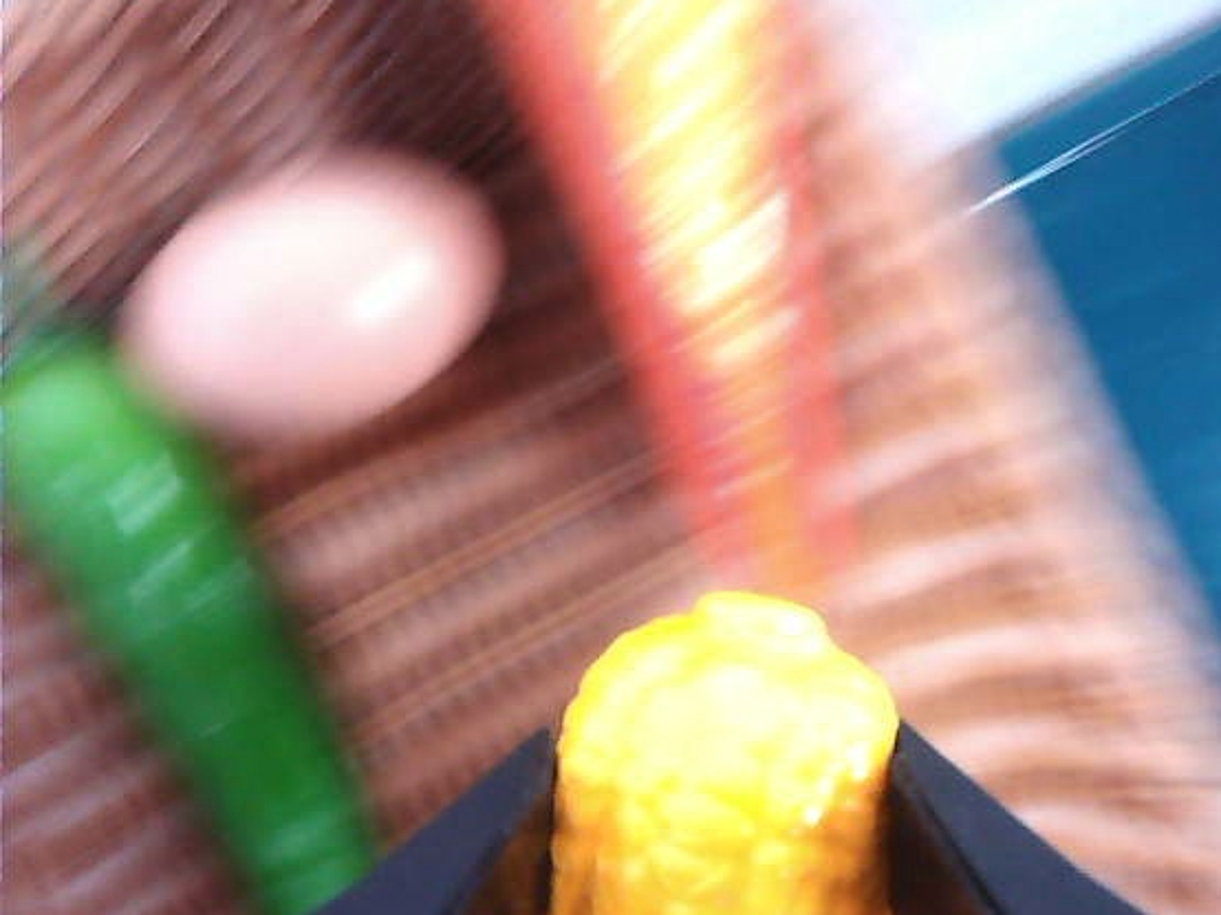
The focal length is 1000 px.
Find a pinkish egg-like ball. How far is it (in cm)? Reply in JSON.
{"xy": [336, 281], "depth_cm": 17.4}
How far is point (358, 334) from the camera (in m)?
0.180
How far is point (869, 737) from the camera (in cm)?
10.1
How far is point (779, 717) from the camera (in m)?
0.097
